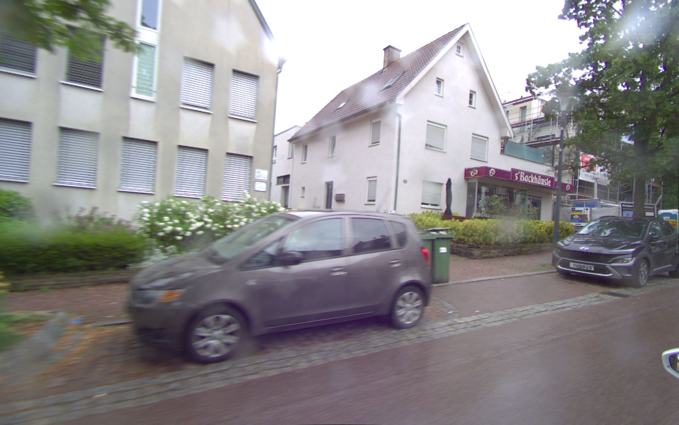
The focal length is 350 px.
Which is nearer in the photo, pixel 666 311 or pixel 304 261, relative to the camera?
pixel 304 261

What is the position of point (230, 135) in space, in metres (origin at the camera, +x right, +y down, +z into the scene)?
(-3.83, -2.63, 11.91)

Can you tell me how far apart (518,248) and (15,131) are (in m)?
16.1

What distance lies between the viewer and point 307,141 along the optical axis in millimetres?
22517

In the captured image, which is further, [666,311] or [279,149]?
[279,149]

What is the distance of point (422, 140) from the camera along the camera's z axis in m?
16.2

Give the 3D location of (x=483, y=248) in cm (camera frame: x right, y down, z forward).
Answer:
(486, 111, 1195)

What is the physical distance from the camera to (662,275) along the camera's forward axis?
922 centimetres

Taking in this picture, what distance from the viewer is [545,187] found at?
20028 mm

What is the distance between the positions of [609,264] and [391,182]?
28.6 feet

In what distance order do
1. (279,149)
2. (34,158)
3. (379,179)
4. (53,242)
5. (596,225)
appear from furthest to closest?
(279,149), (379,179), (34,158), (596,225), (53,242)

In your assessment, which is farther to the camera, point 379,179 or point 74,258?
point 379,179

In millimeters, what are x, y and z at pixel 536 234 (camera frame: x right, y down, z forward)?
(7906, 752, 14185)

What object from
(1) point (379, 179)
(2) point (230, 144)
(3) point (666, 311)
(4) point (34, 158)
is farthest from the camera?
(1) point (379, 179)

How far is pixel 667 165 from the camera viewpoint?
10.7m

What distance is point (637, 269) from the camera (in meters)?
8.09

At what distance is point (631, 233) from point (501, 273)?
290cm

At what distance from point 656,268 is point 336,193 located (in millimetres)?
13250

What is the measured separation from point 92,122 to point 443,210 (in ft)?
43.5

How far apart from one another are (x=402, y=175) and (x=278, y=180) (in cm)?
1402

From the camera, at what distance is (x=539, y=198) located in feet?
69.6

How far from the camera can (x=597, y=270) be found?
26.6 feet

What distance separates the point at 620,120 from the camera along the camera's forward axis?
38.0 ft
